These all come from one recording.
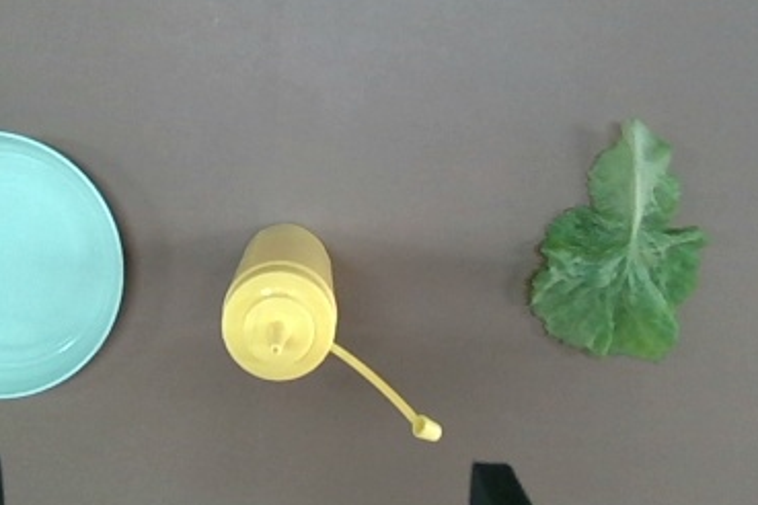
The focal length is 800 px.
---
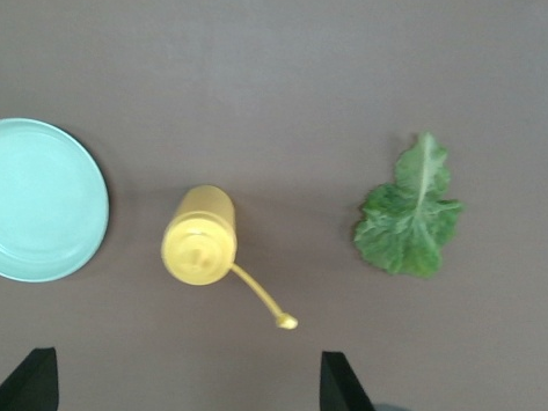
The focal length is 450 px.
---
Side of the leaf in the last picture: right.
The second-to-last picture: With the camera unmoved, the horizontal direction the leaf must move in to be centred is left.
